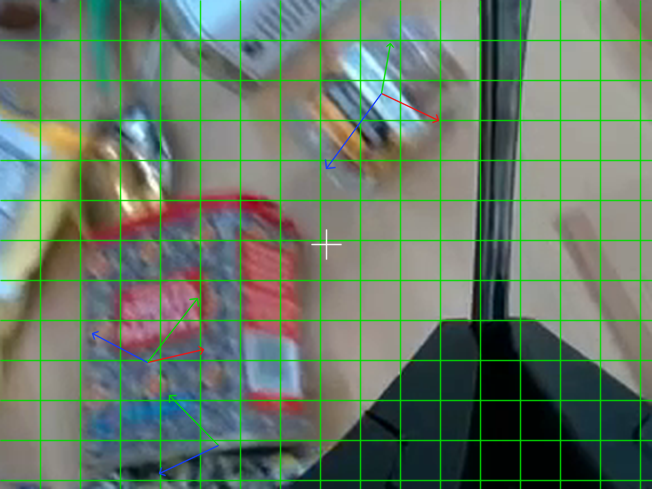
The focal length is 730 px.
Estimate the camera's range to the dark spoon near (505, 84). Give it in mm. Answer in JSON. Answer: {"answer_mm": 102}
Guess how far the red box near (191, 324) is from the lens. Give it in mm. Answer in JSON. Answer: {"answer_mm": 238}
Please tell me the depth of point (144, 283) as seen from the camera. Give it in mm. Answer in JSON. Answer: {"answer_mm": 251}
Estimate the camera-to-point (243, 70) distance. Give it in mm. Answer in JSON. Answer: {"answer_mm": 296}
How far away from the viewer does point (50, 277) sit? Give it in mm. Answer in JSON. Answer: {"answer_mm": 333}
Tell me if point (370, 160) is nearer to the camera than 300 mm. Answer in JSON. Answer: {"answer": true}
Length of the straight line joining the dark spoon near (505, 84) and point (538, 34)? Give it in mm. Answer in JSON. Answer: {"answer_mm": 168}
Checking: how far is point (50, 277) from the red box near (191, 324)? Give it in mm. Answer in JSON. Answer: {"answer_mm": 121}
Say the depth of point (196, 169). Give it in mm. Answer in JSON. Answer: {"answer_mm": 312}
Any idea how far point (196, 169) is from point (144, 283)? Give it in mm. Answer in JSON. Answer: {"answer_mm": 75}
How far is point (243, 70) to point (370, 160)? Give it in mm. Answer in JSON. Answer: {"answer_mm": 82}
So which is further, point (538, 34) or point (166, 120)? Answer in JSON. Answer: {"answer": "point (166, 120)"}
